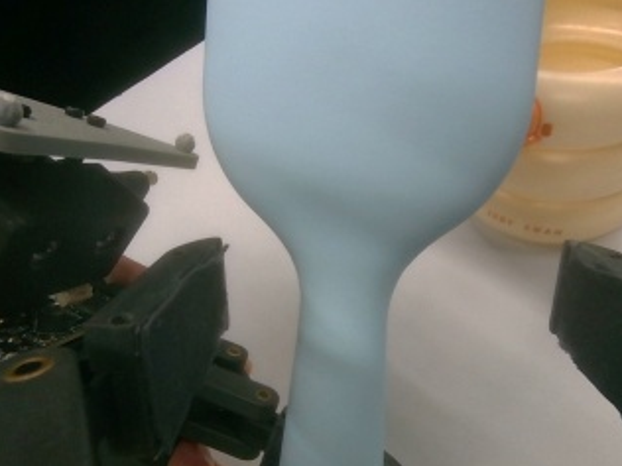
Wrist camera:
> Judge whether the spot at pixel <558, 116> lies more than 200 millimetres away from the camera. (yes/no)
no
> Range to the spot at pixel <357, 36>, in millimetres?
approximately 71 millimetres
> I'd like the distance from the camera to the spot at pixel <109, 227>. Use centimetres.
approximately 12.6 centimetres
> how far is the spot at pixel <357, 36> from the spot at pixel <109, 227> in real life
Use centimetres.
approximately 9.0 centimetres
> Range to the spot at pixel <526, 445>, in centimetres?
approximately 16.9 centimetres
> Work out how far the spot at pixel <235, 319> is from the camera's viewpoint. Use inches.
approximately 9.8 inches
